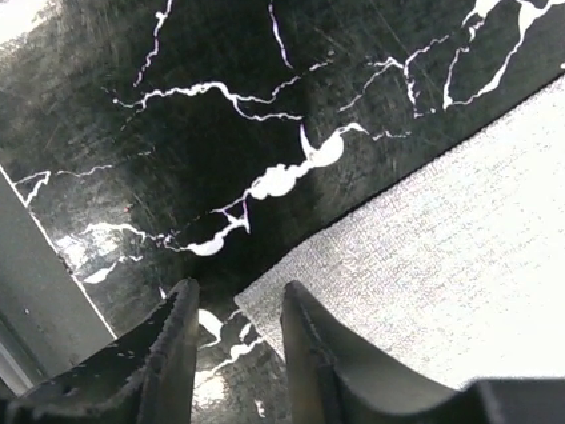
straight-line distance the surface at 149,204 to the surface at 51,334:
58 mm
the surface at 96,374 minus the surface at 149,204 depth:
-63 mm
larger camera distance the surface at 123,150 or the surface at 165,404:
the surface at 123,150
